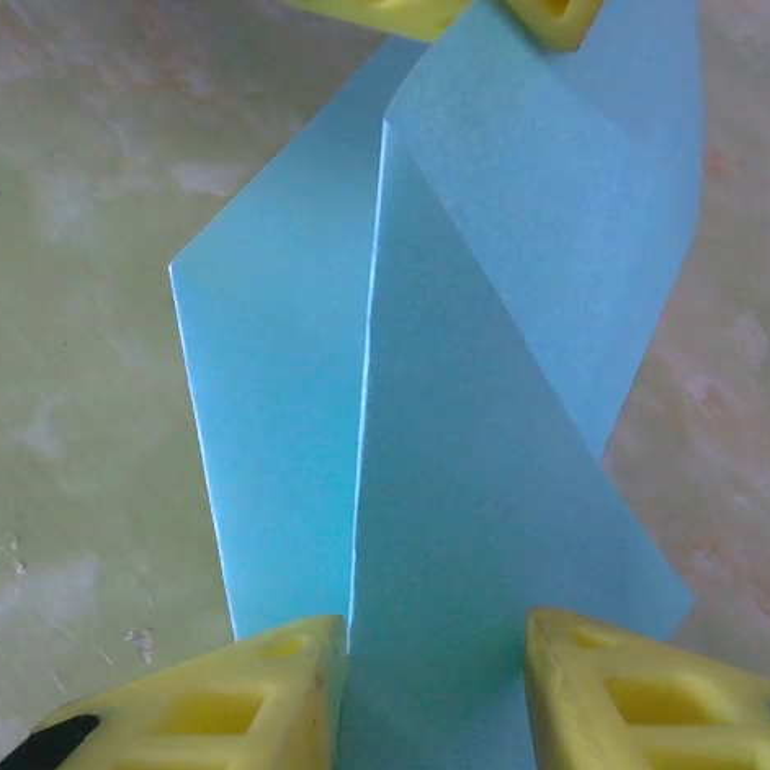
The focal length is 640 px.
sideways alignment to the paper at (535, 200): 0.6 inches right
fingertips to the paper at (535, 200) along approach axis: 1.5 inches
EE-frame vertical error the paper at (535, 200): 2.3 inches up
